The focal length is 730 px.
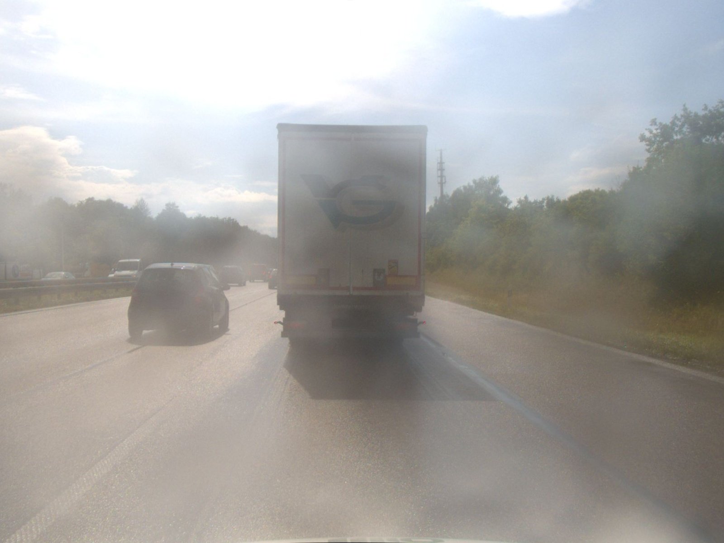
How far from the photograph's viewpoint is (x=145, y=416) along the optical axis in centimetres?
743

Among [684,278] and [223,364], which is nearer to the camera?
[223,364]

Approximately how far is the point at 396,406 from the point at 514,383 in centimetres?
238

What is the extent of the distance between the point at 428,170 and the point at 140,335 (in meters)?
6.93

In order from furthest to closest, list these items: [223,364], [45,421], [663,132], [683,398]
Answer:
1. [663,132]
2. [223,364]
3. [683,398]
4. [45,421]

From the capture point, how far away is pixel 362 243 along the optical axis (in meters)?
12.5

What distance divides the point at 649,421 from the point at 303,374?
465cm

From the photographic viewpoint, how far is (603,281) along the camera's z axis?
1413 inches

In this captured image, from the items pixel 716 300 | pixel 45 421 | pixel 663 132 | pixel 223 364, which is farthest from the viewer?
pixel 663 132

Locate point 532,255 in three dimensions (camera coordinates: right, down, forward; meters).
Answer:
(11.79, -1.06, 50.72)

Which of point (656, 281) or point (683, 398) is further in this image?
point (656, 281)

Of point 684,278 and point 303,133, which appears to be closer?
point 303,133

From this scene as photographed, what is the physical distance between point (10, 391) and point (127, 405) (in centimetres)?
187

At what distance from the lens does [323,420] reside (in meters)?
7.33

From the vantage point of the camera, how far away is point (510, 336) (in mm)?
16653

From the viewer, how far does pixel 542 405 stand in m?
8.35

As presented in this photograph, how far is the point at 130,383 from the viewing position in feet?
30.6

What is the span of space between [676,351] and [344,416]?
8767mm

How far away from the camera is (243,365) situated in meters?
11.8

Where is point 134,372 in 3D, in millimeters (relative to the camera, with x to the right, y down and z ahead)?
(-3282, 1380, 10464)

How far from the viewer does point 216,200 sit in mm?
12129

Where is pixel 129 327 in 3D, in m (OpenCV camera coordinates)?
(-4.74, 1.10, 14.84)

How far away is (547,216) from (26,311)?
36.5m
